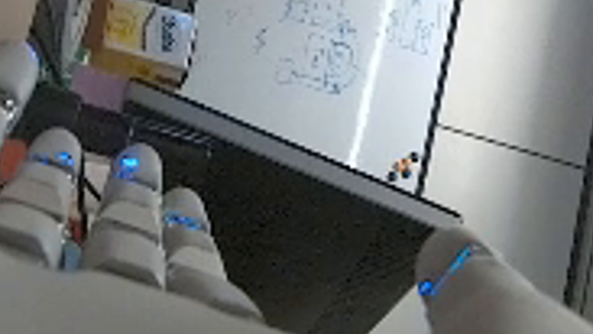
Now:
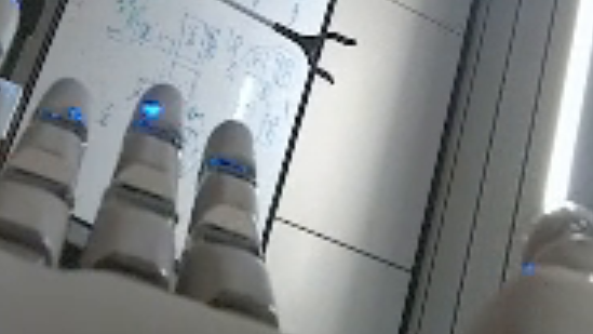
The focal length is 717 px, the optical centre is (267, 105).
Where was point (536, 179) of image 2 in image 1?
out of view
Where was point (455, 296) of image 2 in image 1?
out of view
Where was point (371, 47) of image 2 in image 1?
out of view
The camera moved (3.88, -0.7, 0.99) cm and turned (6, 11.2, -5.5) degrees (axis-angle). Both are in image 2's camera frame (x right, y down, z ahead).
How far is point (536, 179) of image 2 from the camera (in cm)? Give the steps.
Same point in image 1: out of view, so can't triangulate
Estimated depth ≈ 210.6 cm
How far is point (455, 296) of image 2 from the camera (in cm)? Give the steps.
Same point in image 1: out of view, so can't triangulate
Estimated depth ≈ 228.1 cm
